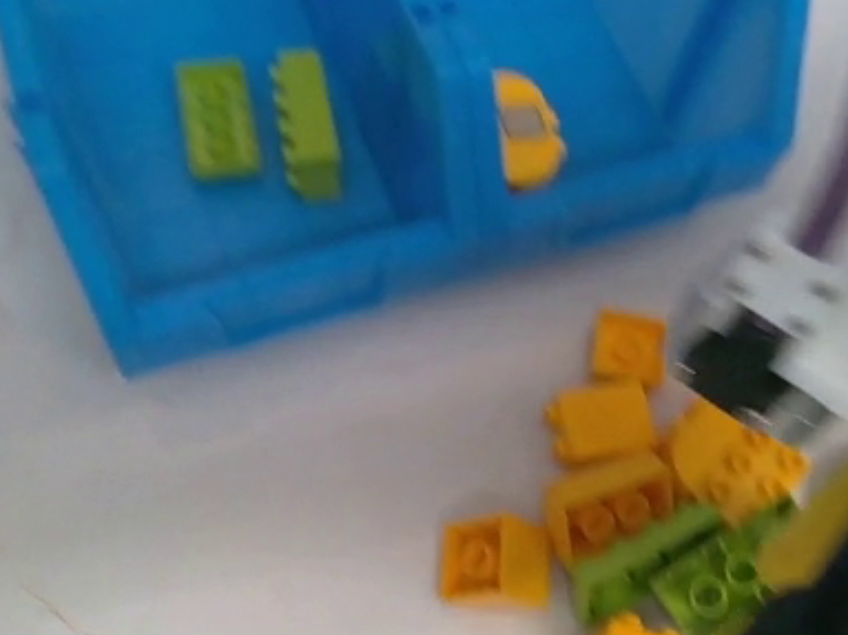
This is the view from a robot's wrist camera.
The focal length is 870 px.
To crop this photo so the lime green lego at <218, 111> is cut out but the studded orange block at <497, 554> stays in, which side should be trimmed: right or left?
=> left
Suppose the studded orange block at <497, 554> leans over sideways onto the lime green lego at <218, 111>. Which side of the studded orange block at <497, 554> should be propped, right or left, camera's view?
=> left
